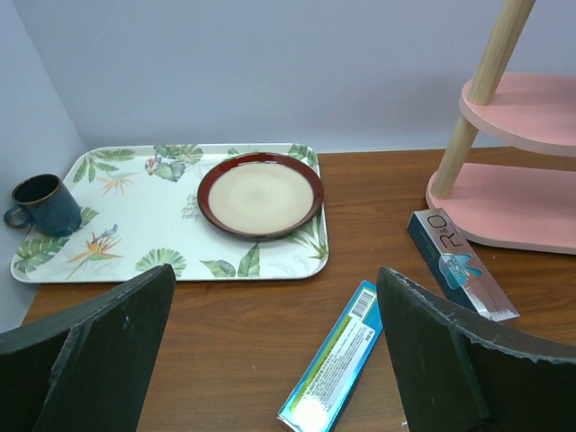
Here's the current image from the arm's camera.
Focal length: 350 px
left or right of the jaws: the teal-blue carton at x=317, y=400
Right, as far as I can tell.

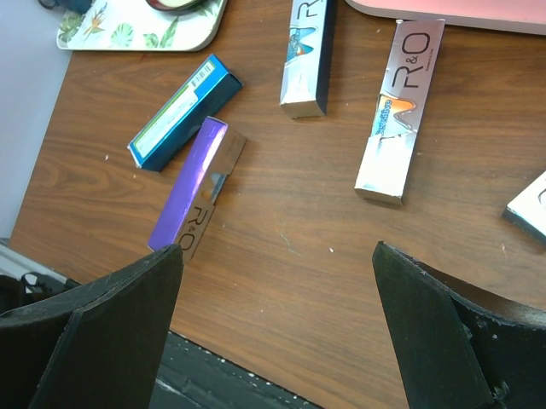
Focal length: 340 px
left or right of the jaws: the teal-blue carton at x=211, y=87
Left, as far as I can tell.

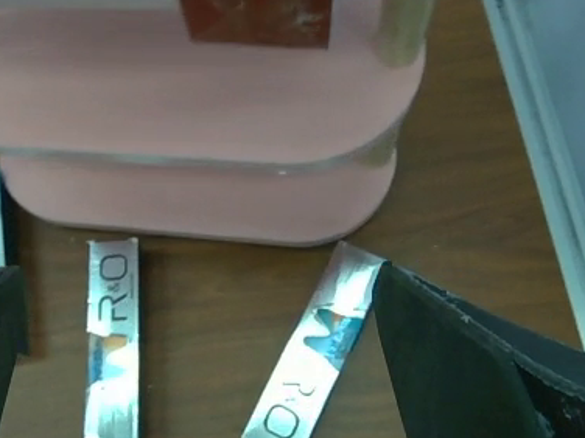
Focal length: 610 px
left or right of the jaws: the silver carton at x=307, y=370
Right, as far as I can tell.

